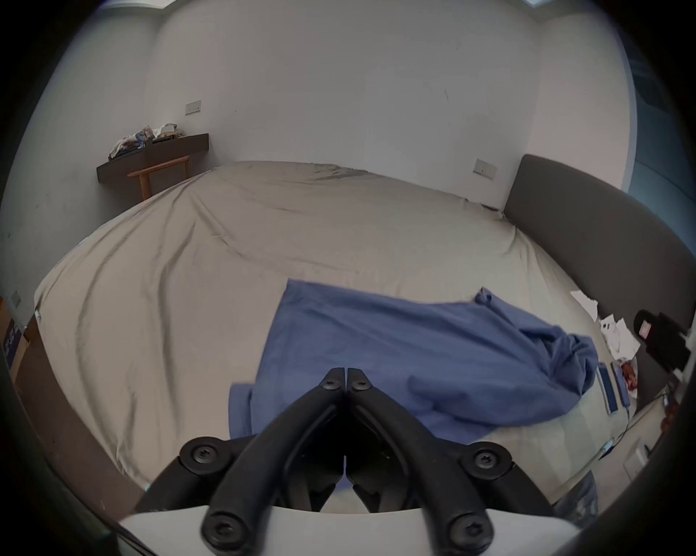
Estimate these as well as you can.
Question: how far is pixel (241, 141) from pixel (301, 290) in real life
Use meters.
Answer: about 1.462 m

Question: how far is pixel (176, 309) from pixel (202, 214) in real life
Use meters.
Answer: about 0.356 m

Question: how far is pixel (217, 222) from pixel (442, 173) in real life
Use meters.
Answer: about 1.313 m

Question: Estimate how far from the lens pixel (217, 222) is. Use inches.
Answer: about 17.1 in

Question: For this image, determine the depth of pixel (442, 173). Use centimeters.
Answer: about 115.6 cm

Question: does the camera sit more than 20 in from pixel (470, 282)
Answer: nope

